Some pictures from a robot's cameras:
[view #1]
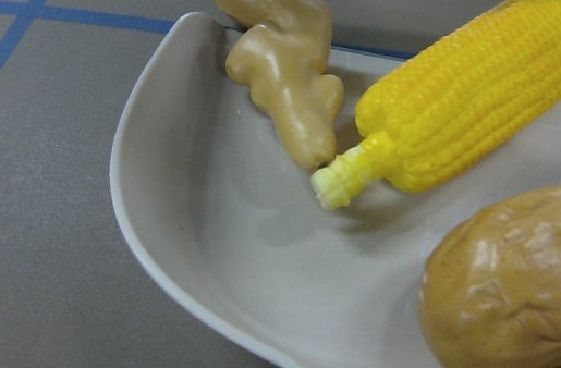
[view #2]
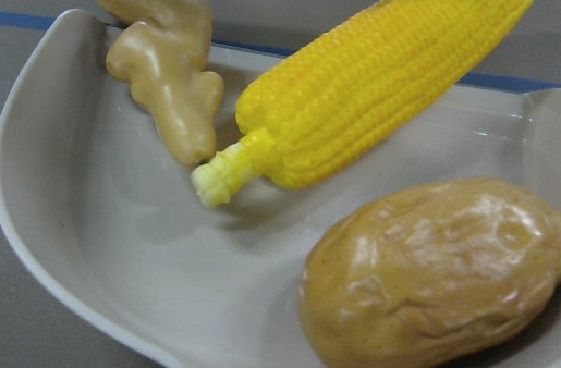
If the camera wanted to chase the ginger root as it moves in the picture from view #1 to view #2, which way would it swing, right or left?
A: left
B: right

A

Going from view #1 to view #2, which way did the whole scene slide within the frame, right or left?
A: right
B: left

B

